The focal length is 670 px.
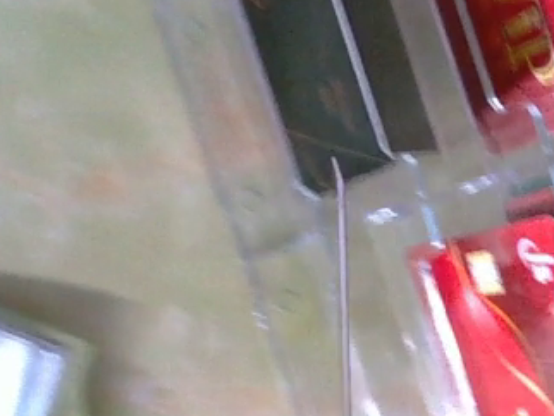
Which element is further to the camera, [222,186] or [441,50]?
[222,186]

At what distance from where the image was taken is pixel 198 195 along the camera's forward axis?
0.24 m

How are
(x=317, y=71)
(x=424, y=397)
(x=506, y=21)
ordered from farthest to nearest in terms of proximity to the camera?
(x=424, y=397) > (x=317, y=71) > (x=506, y=21)

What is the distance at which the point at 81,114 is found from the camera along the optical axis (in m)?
0.24

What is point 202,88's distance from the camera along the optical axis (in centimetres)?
24.1

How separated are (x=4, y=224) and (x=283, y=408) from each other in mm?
117

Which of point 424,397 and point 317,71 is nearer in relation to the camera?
point 317,71

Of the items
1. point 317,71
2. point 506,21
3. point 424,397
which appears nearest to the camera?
point 506,21

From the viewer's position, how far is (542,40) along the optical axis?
14.8 centimetres

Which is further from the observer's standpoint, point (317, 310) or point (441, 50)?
point (317, 310)

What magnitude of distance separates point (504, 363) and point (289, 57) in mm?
99

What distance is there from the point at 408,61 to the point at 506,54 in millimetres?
23

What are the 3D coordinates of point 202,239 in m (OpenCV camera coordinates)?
(-0.026, 0.012, 0.239)

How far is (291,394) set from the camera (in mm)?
235

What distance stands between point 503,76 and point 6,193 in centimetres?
17.2

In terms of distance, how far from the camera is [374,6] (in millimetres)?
165

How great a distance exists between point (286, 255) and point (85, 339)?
0.252 ft

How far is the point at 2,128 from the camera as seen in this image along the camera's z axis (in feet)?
0.80

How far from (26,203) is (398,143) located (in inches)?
5.62

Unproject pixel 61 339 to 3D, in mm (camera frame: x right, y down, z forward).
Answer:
(-73, 45, 232)

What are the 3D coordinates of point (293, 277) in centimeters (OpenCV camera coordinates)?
(0.6, 2.5, 23.7)

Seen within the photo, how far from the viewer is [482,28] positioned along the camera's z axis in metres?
0.16

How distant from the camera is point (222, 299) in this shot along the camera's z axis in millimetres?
238
